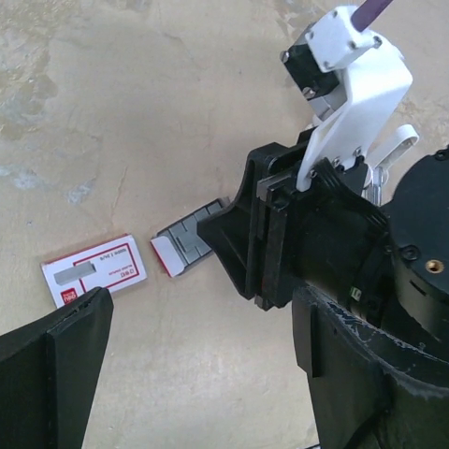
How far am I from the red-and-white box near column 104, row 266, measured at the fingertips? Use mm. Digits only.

172

